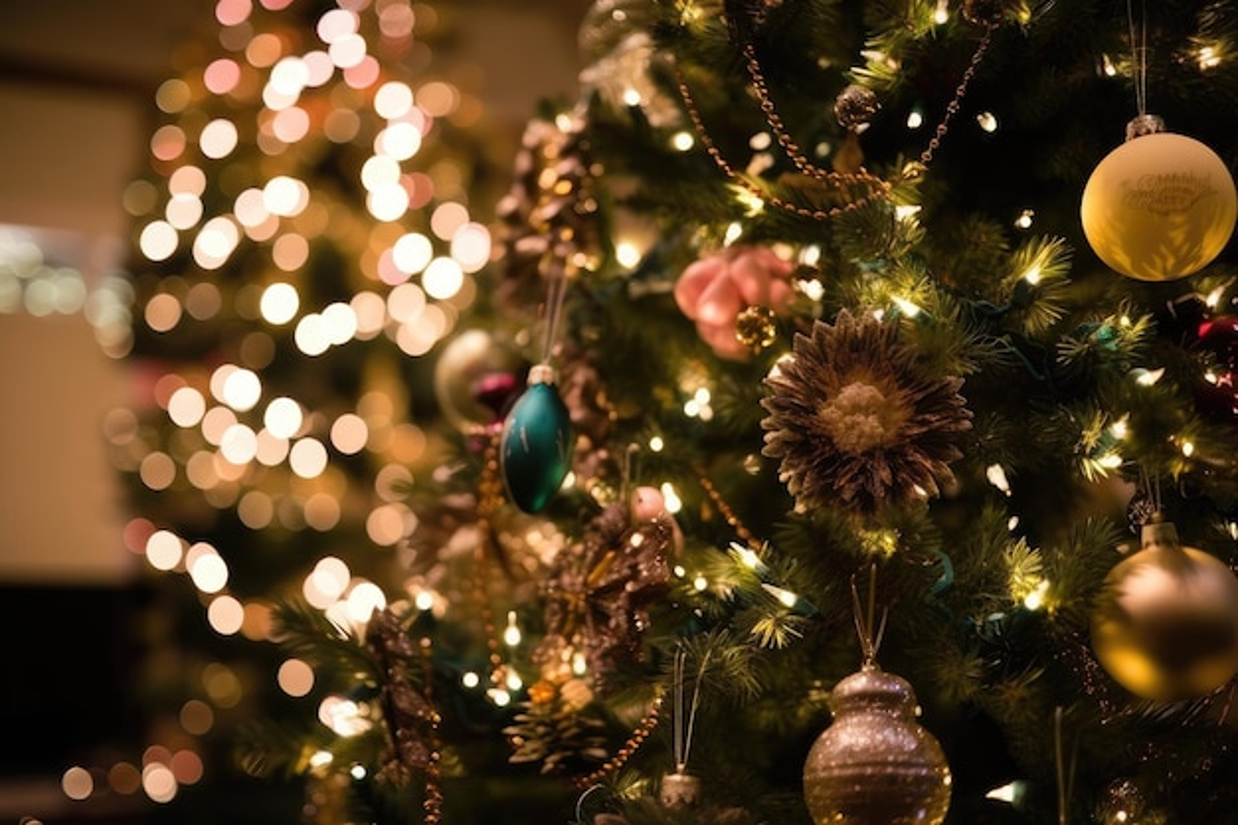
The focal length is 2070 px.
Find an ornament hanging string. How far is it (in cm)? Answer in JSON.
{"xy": [683, 713], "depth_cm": 98.7}
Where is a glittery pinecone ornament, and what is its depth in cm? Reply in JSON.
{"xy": [861, 420], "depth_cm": 93.5}
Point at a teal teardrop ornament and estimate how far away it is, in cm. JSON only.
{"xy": [536, 444], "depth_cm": 105.7}
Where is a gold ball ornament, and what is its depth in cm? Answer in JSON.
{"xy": [1159, 204], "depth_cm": 93.0}
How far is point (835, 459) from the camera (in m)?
0.939
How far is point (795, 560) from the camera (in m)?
0.983
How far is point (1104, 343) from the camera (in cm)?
97.3
